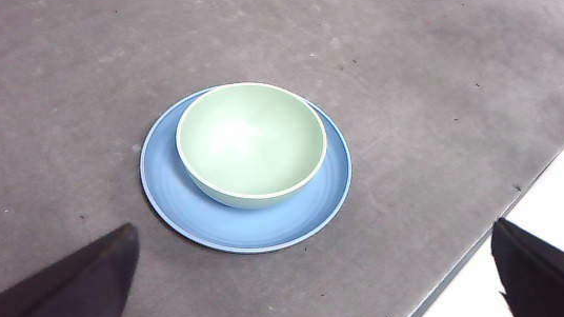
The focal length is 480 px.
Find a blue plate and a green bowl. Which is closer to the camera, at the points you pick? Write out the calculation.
Blue plate: at (219, 226), depth ~ 43.3 cm
Green bowl: at (252, 142), depth ~ 50.5 cm
Comparison: 43.3 < 50.5
Closer to the camera: blue plate
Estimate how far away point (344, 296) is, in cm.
41.3
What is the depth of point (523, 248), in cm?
10.4
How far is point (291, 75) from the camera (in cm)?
58.6
